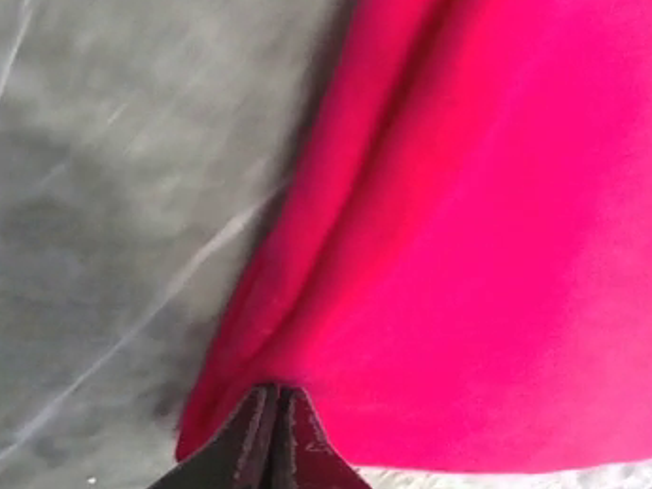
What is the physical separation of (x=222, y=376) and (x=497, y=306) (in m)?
0.068

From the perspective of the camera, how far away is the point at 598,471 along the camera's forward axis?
0.997 feet

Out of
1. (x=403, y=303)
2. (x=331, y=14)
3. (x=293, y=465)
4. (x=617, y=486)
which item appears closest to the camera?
(x=293, y=465)

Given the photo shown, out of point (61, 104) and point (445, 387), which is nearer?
point (61, 104)

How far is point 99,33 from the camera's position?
11.2cm

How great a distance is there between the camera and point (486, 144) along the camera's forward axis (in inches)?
5.83

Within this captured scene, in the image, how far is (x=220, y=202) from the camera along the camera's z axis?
13.9cm

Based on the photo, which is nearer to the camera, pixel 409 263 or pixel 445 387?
pixel 409 263

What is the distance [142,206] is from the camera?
130mm

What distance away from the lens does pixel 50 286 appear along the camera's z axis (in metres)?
0.127

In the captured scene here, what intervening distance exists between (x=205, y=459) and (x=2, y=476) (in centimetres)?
6.5

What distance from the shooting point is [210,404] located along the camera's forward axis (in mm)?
156

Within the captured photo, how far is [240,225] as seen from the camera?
14.4 cm

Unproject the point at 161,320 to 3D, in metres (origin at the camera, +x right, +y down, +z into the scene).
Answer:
(-0.032, 0.015, 0.144)

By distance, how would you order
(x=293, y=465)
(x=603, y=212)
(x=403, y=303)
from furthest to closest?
(x=603, y=212) → (x=403, y=303) → (x=293, y=465)

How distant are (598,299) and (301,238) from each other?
0.091m

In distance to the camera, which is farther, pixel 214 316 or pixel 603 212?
pixel 603 212

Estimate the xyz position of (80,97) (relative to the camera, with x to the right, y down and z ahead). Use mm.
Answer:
(-38, -23, 115)

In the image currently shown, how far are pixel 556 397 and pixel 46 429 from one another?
13.7cm

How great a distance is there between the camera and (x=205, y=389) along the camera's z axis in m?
0.155

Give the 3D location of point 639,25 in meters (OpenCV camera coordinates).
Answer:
(0.064, -0.044, 0.156)

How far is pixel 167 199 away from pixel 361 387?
0.064m
